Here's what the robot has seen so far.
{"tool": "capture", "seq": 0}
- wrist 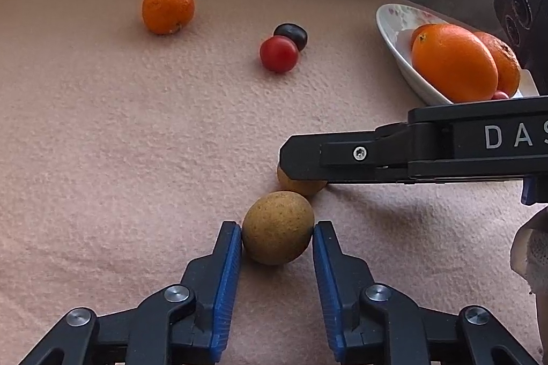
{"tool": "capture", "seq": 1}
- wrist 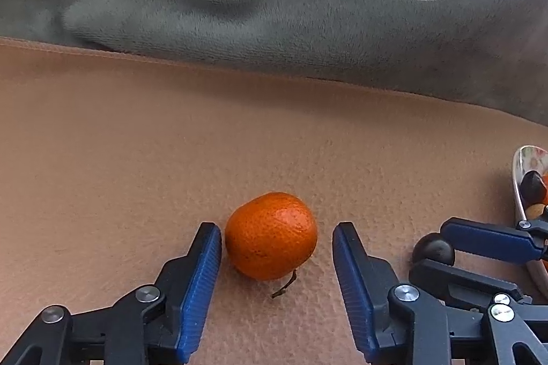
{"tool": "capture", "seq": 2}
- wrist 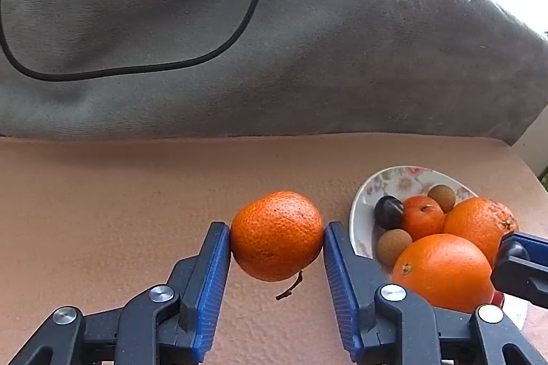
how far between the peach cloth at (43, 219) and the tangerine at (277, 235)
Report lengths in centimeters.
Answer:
16.8
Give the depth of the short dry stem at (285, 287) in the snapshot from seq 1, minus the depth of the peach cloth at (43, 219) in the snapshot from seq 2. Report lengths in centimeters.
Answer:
-4.8
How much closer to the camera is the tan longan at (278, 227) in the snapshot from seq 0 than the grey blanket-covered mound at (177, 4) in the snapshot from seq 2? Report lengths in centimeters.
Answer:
6.5
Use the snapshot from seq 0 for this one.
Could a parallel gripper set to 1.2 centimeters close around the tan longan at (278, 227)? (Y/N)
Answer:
N
